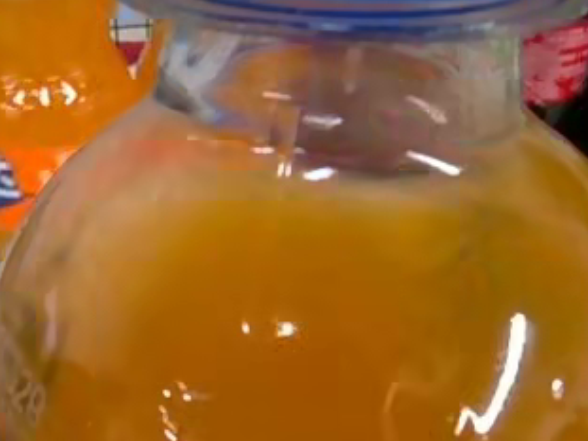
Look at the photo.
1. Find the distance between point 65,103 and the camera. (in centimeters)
That's 23.9 cm.
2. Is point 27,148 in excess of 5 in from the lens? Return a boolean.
true
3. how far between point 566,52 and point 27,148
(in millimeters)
Somewhere around 188 mm.
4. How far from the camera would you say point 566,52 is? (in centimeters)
Roughly 27.0 cm from the viewpoint.
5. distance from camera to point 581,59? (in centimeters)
Roughly 27.8 cm from the viewpoint.
